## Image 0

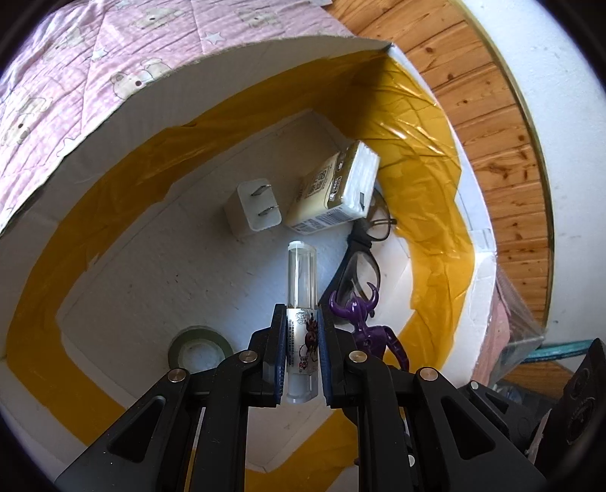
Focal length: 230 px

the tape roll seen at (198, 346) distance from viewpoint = 14.0 centimetres
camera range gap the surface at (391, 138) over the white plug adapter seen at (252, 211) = 5.0 centimetres
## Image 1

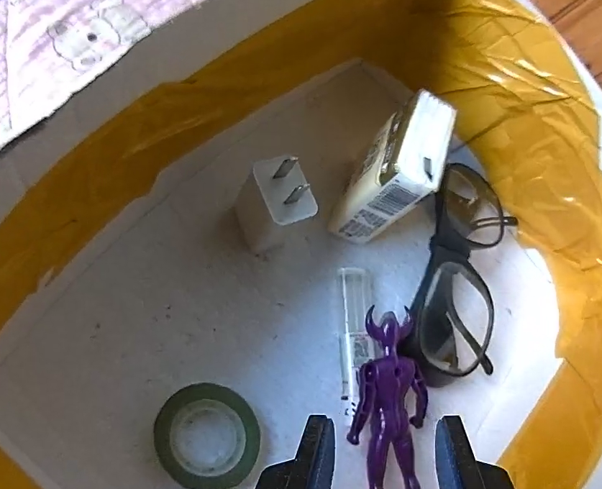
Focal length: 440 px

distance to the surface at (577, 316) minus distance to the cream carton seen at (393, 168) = 6.6 centimetres
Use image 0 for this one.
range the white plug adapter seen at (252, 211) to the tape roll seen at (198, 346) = 9.8 centimetres
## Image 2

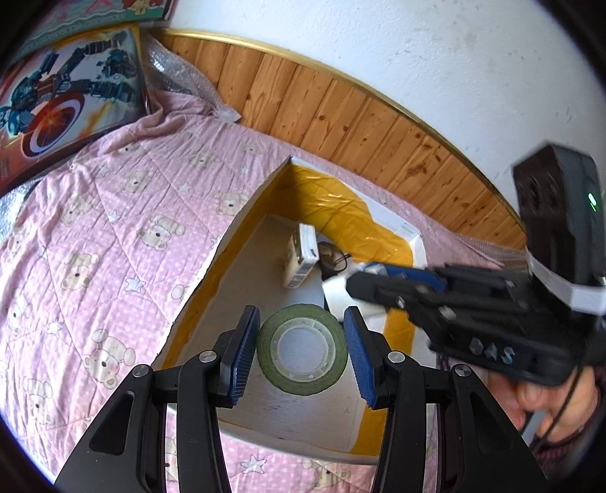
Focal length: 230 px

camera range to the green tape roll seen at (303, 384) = 9.9 centimetres
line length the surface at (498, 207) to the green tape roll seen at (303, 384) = 84.7 centimetres
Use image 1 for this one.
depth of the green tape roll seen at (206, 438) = 17.9 centimetres
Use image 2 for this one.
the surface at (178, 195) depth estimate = 33.3 centimetres
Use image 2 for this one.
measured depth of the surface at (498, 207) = 57.0 centimetres
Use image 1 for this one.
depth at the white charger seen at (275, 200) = 18.8 centimetres
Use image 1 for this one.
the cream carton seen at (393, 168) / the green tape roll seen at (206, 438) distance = 13.9 centimetres
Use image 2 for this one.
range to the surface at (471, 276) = 12.6 centimetres
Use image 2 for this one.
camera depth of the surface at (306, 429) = 20.9 centimetres
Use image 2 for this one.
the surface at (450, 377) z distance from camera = 6.4 centimetres
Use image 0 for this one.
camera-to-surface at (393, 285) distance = 25.5 centimetres
